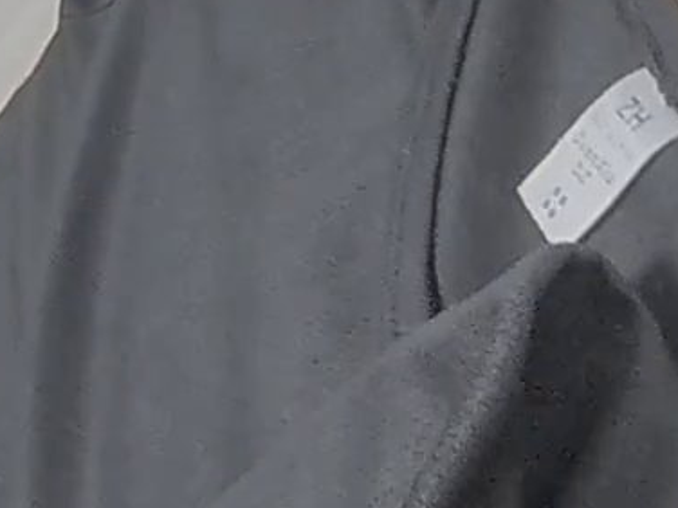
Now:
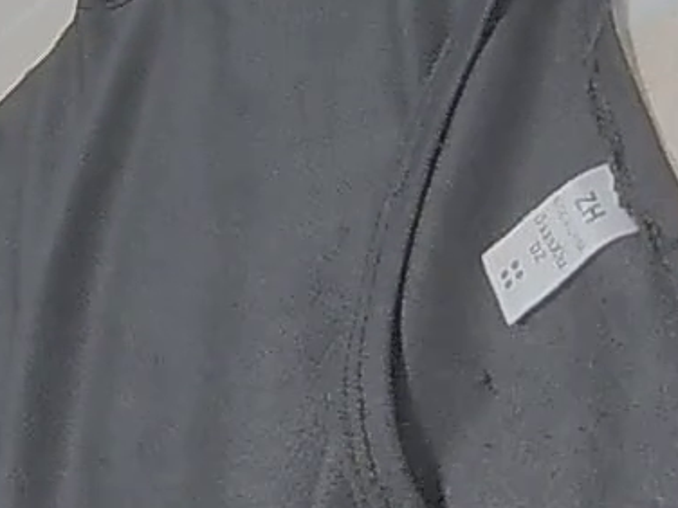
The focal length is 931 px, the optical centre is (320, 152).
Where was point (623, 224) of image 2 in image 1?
[673, 126]
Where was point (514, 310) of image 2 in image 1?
[563, 238]
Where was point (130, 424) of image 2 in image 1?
[149, 430]
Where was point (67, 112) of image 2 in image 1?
[58, 121]
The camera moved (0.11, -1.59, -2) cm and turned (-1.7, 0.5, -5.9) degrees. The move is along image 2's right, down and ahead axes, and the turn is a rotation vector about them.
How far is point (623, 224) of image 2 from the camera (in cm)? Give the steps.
Same point in image 1: (673, 126)
Lens distortion: too large to triangulate
Estimated depth: about 16.5 cm
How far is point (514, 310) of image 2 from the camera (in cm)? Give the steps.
Same point in image 1: (563, 238)
Lens distortion: small
Corrected for the turn = (563, 238) rotated by (1.7, -0.5, 5.9) degrees = (545, 234)
Parallax in y = 234 - 310 = -76 px
Pixels from centre = 234 - 152 = 82 px
Depth = (focal length * move down - pixels from centre * move ahead) / parallax = (931 * (-1.59) - 82 * (-2)) / (-76) = (-1480.29 - (-164)) / (-76) = -1316.29 / (-76) = 17.3 cm
